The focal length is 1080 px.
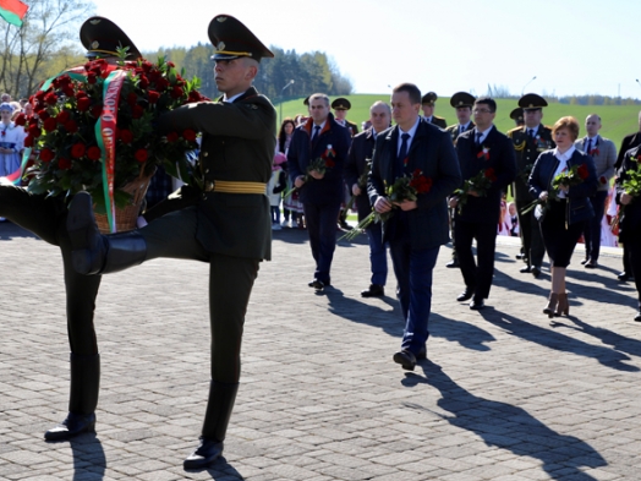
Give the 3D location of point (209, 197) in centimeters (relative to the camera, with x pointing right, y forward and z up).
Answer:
(-58, 566, 22)

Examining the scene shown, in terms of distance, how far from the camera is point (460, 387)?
7.67 metres

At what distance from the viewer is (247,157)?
5.62m

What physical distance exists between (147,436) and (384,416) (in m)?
1.51

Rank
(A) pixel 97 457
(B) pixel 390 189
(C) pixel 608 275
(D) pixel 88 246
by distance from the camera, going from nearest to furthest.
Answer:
1. (D) pixel 88 246
2. (A) pixel 97 457
3. (B) pixel 390 189
4. (C) pixel 608 275

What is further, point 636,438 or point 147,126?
point 636,438

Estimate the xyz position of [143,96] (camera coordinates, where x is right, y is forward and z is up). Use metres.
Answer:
(-0.89, 5.46, 0.73)

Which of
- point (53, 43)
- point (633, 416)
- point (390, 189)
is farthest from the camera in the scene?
point (53, 43)

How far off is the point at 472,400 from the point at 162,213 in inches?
103

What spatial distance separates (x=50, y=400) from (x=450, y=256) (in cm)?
997

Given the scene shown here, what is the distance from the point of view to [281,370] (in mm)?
8040

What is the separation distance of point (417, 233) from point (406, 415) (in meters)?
1.87

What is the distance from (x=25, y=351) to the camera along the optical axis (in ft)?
27.6

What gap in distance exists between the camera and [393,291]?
492 inches

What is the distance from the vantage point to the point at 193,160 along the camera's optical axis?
5.83 metres

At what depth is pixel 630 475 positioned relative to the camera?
5589mm

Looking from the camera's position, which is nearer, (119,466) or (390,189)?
(119,466)

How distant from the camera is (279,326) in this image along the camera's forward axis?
9986 millimetres

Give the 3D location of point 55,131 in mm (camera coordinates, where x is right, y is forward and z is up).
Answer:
(-1312, 5363, 540)

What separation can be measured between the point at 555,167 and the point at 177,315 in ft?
13.4

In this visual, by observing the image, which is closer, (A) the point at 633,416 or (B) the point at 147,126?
(B) the point at 147,126

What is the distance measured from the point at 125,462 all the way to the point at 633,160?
22.2 feet

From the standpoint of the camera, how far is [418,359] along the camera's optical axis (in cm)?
849
